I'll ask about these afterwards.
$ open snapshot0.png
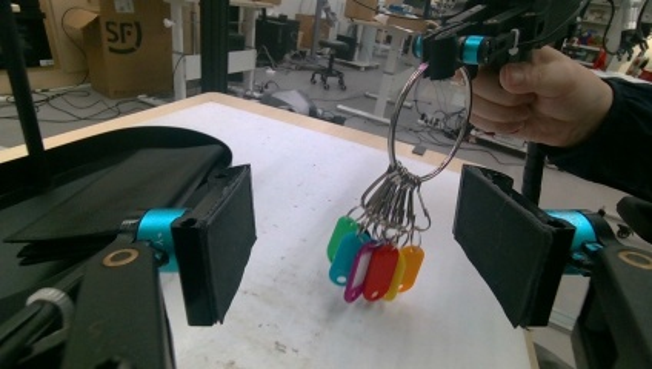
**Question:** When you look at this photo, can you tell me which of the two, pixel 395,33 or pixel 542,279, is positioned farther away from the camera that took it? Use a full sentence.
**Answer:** In this photo, of pixel 395,33 and pixel 542,279, the more distant one is pixel 395,33.

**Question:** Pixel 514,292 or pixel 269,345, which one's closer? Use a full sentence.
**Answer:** Between pixel 269,345 and pixel 514,292, the one that comes first in depth is pixel 514,292.

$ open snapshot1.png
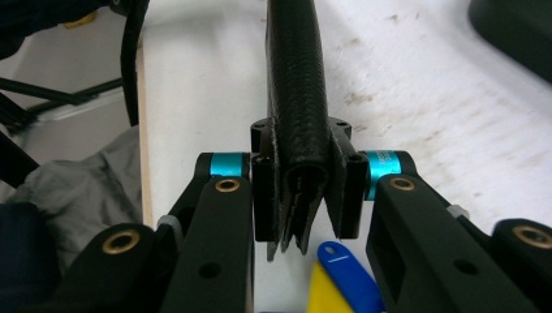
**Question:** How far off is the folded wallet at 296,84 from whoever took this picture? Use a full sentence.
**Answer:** The z-distance from the camera to the folded wallet at 296,84 is 4.5 in.

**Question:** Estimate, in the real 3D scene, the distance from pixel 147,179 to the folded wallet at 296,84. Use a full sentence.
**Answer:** In the real scene, pixel 147,179 and the folded wallet at 296,84 are separated by 6.2 in, point to point.

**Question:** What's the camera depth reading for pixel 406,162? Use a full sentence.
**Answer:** From where the picture was taken, pixel 406,162 is about 3.4 in away.

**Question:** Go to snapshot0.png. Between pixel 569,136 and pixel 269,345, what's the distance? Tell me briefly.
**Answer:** Going straight from pixel 569,136 to pixel 269,345 covers 11.5 in.

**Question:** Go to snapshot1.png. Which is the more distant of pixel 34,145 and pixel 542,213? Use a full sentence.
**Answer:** Of the pair pixel 34,145 and pixel 542,213, the one farther out is pixel 34,145.

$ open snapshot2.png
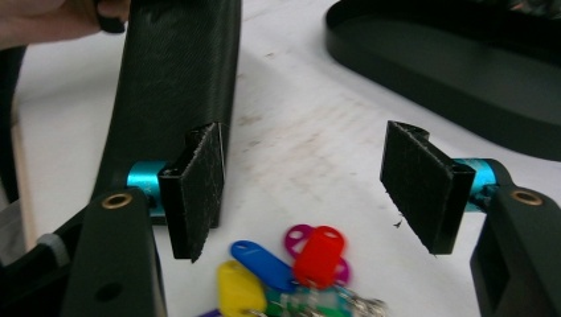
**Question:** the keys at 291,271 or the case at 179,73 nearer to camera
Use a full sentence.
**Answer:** For the keys at 291,271 versus the case at 179,73, closer to the camera is the keys.

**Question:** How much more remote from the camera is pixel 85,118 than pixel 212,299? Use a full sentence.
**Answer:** Seen from the camera, pixel 85,118 lies further off than pixel 212,299 by about 5.1 in.

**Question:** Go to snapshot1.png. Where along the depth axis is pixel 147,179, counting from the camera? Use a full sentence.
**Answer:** The estimated depth of pixel 147,179 from the camera is 8.7 in.

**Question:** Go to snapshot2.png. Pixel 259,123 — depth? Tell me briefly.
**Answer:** Pixel 259,123 appears at a camera distance of 9.9 in.

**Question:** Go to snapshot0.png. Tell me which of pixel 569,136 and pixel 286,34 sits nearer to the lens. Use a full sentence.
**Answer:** Looking at pixel 569,136 and pixel 286,34, the camera sits closer to pixel 569,136.

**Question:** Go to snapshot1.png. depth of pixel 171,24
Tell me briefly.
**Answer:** Along the camera's viewing axis, pixel 171,24 is 14.1 in out.

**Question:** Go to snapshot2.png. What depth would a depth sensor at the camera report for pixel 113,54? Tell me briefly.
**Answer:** Along the camera's viewing axis, pixel 113,54 is 14.9 in out.

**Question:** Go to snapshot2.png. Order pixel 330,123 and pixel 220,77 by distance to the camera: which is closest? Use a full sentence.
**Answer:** Between pixel 220,77 and pixel 330,123, the nearer to the camera turns out to be pixel 220,77.

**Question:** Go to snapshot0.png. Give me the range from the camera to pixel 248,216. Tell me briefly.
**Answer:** Pixel 248,216 lies at roughly 3.8 in from the camera.

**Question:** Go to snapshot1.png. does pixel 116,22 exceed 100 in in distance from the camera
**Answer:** no

